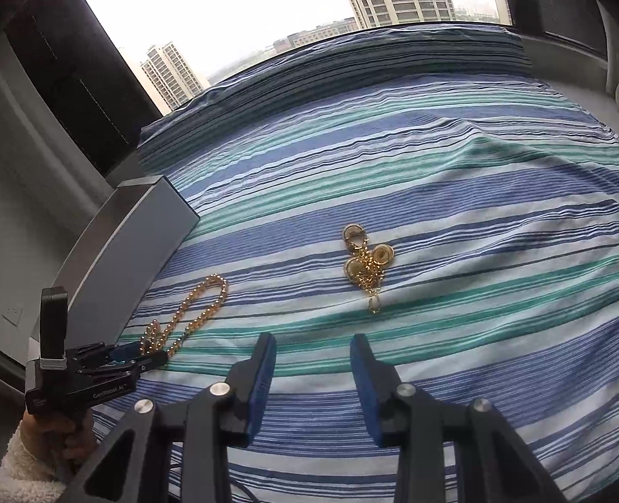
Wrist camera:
Determine whether the spot at pixel x=324, y=282 is positioned farther from the camera than the spot at pixel x=185, y=105. Return a boolean.
false
How far back from the spot at pixel x=196, y=385 is the spot at pixel x=313, y=104 along the optical axis? No need to be exact. Write numbers in words.
three hundred forty-one millimetres
Say whether the spot at pixel x=173, y=174 sits closer to the lens than the spot at pixel x=302, y=199 does. Return a boolean.
false
Guess how far the spot at pixel x=181, y=166 is from the lens. No need to be exact. Write numbers in words.
six hundred fifty-nine millimetres
